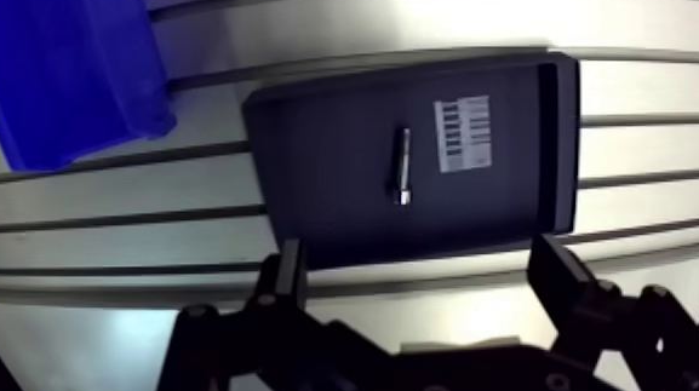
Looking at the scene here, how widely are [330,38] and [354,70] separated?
0.027m

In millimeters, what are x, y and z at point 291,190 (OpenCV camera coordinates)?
(-40, -3, 317)

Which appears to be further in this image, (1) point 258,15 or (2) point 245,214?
(2) point 245,214

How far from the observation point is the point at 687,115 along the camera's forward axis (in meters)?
0.299

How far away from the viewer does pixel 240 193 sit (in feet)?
1.081

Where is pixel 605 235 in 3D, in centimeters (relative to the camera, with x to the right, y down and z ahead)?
(21.5, 3.4, 34.9)

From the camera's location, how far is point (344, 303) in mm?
364

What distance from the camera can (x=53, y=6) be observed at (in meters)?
0.262

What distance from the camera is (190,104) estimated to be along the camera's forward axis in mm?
300

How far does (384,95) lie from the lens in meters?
0.290

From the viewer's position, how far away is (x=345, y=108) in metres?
0.294

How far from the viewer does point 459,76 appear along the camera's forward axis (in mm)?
283

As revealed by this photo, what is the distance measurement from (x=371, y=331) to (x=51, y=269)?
0.305 m

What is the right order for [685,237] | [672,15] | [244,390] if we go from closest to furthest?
[672,15]
[685,237]
[244,390]

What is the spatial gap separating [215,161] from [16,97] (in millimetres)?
151

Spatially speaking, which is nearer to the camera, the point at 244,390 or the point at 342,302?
the point at 342,302

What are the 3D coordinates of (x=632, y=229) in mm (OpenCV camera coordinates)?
(245, 29, 347)

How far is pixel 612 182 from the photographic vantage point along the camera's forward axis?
32.6cm

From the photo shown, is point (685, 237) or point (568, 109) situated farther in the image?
point (685, 237)

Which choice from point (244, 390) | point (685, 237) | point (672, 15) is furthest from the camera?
point (244, 390)

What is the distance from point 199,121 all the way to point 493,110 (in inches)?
7.81

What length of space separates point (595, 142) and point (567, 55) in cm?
7.0

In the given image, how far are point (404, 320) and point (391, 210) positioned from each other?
0.103 meters
